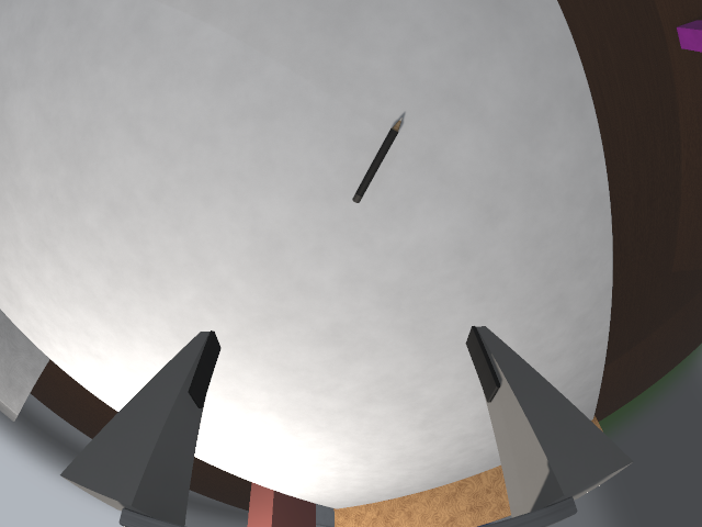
The pen located at (376, 161) closer than the spot at (27, 314)?
(A) Yes
(B) No
Answer: A
From where this photo was taken, how far away is the spot at (297, 48)?
(A) 226 millimeters
(B) 136 millimeters
(C) 82 millimeters
Answer: A
How far back from the lens is the spot at (0, 272)?
(A) 327 millimeters
(B) 567 millimeters
(C) 984 millimeters
(D) 189 millimeters
Answer: A
The spot at (633, 190) is how far from the camera?
(A) 2347 millimeters
(B) 1112 millimeters
Answer: B
Is distance camera to the spot at (293, 336) smaller than 800 millimeters?
(A) Yes
(B) No
Answer: A
Work out whether the spot at (269, 332) or the spot at (601, 132) is the more distant one.
(A) the spot at (601, 132)
(B) the spot at (269, 332)
Answer: A
